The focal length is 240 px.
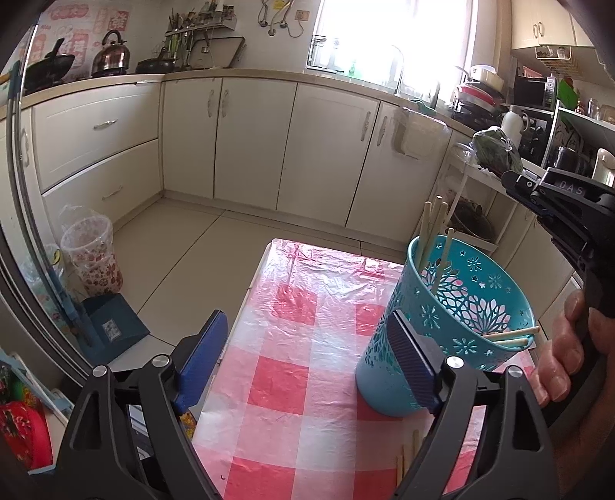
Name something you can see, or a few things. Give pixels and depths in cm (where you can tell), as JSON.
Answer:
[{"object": "floral bin", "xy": [92, 254]}, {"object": "blue dustpan", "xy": [112, 323], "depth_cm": 57.8}, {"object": "red-and-white checked tablecloth", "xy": [308, 377], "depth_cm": 22.3}, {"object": "teal cut-out basket", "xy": [442, 330], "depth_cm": 11.9}]

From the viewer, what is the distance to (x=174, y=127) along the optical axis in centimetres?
101.4

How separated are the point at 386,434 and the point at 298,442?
0.298 ft

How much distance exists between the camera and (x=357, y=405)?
20.3 cm

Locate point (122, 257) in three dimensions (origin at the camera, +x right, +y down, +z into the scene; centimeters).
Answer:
(-83.5, 3.3, 84.0)

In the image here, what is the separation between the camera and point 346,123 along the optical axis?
0.930m

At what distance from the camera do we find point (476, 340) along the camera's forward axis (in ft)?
0.338

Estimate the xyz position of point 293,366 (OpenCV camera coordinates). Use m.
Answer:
(-0.012, 0.124, 0.230)

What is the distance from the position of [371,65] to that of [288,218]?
1187mm

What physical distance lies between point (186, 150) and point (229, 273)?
2.426ft

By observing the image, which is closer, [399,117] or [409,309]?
[409,309]

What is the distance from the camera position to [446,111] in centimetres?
121.4

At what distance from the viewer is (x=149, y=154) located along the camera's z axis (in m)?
1.012

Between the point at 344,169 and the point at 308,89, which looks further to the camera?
the point at 344,169

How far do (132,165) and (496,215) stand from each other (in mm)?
1869

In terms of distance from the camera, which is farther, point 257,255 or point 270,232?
point 270,232

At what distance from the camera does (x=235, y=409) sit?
17.6 centimetres

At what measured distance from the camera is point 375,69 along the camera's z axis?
3.901ft
